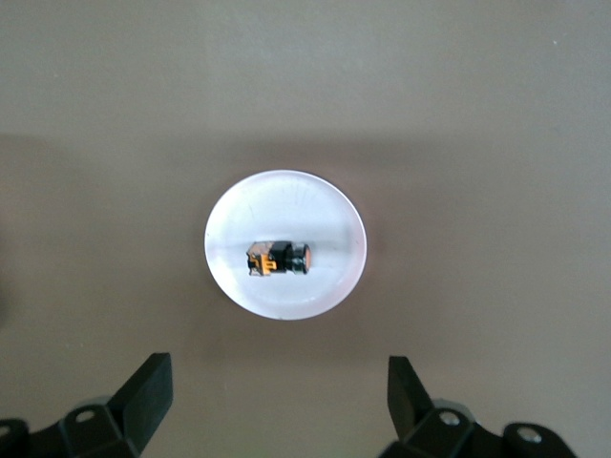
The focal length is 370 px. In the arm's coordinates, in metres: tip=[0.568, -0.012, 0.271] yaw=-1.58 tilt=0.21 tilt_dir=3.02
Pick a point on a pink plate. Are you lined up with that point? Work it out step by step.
Pink plate: at (287, 196)
Going straight down, the gripper lands at: (301, 206)
Error right in the image ≈ -0.015 m
Error up in the image ≈ 0.013 m
Image right, in the arm's axes = (cos(yaw), sin(yaw)) = (cos(-1.58), sin(-1.58)) = (-0.009, -1.000)
Image up, in the arm's axes = (-sin(yaw), cos(yaw)) = (1.000, -0.009)
Move = error right × image right + error up × image up = -0.015 × (-0.009, -1.000) + 0.013 × (1.000, -0.009) = (0.013, 0.015) m
New position = tip + move = (0.568, -0.012) + (0.013, 0.015) = (0.581, 0.003) m
Length of the move = √(0.013² + 0.015²) = 0.01985 m
Lined up (within 0.02 m)? 0.01985 < 0.02, so yes
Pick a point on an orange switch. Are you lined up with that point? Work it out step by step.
Orange switch: at (278, 259)
Going straight down, the gripper lands at: (301, 206)
Error right in the image ≈ -0.025 m
Error up in the image ≈ -0.049 m
Image right, in the arm's axes = (cos(yaw), sin(yaw)) = (cos(-1.58), sin(-1.58)) = (-0.009, -1.000)
Image up, in the arm's axes = (-sin(yaw), cos(yaw)) = (1.000, -0.009)
Move = error right × image right + error up × image up = -0.025 × (-0.009, -1.000) + (-0.049) × (1.000, -0.009) = (-0.049, 0.025) m
New position = tip + move = (0.568, -0.012) + (-0.049, 0.025) = (0.519, 0.013) m
Length of the move = √((-0.049)² + 0.025²) = 0.055 m
Lined up (within 0.02 m)? 0.055 ≥ 0.02, so no
